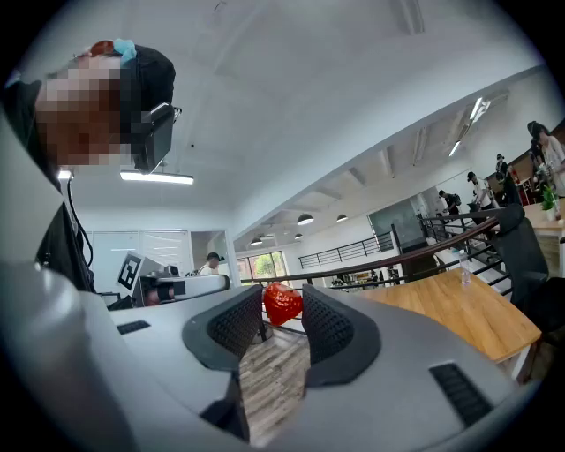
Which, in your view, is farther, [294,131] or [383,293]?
[294,131]

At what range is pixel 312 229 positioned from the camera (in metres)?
6.946

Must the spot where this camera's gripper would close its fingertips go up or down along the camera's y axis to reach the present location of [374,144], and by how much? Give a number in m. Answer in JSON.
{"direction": "up", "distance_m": 0.800}

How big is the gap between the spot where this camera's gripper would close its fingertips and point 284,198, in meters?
1.783

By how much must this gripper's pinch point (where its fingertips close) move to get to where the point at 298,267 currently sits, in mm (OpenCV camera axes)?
(970, 2414, 7419)

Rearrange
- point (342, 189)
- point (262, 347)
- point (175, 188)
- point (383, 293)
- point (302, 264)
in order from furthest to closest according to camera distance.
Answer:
point (302, 264) → point (342, 189) → point (175, 188) → point (262, 347) → point (383, 293)

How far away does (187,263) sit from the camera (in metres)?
2.170

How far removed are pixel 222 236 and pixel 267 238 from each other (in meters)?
2.767

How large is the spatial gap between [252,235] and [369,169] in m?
5.344

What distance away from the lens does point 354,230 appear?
18.164 feet

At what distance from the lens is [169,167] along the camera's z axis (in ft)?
6.615

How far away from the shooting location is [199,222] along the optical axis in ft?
8.576

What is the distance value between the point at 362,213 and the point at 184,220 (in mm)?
6183

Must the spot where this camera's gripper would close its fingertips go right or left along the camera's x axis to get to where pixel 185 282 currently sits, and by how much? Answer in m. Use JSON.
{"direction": "left", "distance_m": 0.126}

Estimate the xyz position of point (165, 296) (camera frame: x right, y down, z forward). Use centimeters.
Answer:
(-16.1, 9.8, 13.7)

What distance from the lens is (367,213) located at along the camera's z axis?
5153mm

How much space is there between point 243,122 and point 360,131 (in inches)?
69.51

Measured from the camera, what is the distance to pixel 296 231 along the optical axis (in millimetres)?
6828

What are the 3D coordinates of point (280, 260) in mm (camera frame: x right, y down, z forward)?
(-106, 1970, 7283)

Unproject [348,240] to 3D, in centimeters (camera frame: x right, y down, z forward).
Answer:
(301.4, 69.2, 572.8)

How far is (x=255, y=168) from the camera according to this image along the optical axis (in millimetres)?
2391

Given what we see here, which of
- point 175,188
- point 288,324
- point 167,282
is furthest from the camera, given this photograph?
point 175,188

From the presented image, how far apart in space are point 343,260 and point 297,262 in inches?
106.76

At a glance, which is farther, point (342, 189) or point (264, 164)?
point (342, 189)

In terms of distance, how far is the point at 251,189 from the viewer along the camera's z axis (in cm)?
250.2

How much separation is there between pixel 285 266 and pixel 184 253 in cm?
564.8

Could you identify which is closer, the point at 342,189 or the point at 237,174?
the point at 237,174
